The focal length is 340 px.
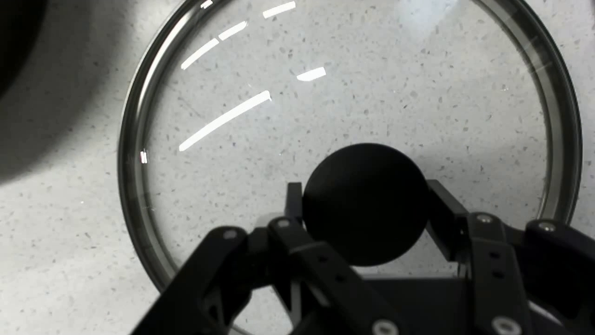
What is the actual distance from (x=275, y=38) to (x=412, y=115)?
0.317 ft

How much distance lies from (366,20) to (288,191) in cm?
11.8

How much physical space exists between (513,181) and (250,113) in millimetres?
176

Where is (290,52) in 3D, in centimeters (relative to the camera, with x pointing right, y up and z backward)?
(-0.6, 6.7, -20.6)

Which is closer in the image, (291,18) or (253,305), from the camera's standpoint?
(291,18)

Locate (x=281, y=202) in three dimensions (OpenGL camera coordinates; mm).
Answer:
(-13, -25, -222)

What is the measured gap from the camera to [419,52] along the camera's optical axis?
0.21 m

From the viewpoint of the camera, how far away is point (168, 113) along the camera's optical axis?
0.693 feet

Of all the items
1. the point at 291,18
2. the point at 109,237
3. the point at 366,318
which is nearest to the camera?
the point at 366,318

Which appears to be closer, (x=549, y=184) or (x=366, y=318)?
(x=366, y=318)

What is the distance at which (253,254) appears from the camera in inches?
4.51

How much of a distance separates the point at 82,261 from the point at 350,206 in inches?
7.53

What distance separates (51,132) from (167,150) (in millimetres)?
73

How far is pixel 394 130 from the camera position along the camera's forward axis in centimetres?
21.5

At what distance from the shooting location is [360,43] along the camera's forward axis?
0.673 ft

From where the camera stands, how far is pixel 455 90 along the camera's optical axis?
21.1 cm

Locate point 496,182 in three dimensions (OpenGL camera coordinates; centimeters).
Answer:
(12.8, -1.2, -22.1)

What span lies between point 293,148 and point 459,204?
10.7cm

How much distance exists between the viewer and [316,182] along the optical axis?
0.15 meters

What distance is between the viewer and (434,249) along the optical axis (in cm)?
22.8

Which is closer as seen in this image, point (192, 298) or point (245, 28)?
point (192, 298)

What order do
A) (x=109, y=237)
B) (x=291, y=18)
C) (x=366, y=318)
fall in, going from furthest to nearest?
(x=109, y=237) → (x=291, y=18) → (x=366, y=318)

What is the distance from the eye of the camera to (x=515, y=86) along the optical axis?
8.28 inches
